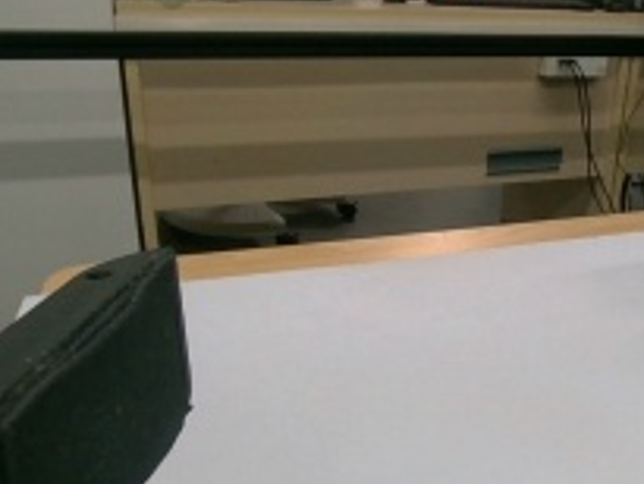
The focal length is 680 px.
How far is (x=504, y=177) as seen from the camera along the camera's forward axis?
167.2 cm

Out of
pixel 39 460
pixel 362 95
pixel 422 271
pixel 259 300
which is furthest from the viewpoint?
pixel 362 95

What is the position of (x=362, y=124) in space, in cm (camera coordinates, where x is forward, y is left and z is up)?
(154.5, -9.7, 26.7)

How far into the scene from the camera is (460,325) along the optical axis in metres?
0.396

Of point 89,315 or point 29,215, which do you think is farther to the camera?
point 29,215

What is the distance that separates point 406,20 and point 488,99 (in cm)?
29.1

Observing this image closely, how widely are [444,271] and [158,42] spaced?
787 mm

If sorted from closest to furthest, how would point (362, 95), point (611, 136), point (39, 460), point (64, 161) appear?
point (39, 460) → point (64, 161) → point (362, 95) → point (611, 136)

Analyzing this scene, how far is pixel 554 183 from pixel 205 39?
46.89 inches

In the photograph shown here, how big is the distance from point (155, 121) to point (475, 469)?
4.219ft

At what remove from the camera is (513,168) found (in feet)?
5.460

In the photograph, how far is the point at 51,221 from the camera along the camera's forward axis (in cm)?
144.3

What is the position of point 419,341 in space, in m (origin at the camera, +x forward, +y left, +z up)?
(0.380, -0.055, -0.055)

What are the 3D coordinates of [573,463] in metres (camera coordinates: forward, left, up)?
(0.279, -0.107, -0.095)

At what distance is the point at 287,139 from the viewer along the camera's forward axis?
1.529 meters

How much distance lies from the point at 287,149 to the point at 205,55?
438 mm

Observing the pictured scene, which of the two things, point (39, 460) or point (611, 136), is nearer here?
point (39, 460)

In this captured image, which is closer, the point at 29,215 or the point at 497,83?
the point at 29,215

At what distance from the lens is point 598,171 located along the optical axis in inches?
67.00

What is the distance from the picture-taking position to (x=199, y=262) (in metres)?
0.550

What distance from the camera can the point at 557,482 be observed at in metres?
0.269

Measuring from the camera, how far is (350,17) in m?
1.418

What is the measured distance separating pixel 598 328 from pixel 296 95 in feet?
3.865
